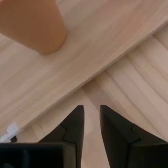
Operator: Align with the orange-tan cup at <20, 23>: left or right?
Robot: Left, judging by the image.
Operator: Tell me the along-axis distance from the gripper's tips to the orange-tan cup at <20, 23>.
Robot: That'd be 56 mm.
